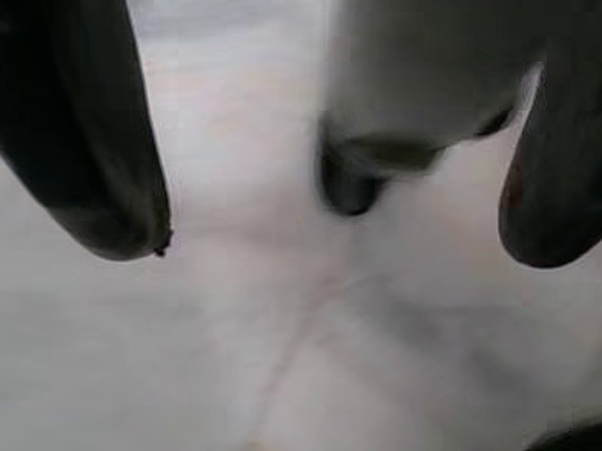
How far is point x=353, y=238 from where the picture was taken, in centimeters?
59.7 cm
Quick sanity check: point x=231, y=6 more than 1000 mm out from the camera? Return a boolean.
false
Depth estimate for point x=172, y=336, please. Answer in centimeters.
58.3 cm
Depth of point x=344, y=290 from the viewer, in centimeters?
58.9 cm
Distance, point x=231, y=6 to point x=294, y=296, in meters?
0.289 m
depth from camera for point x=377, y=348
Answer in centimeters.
58.2 cm
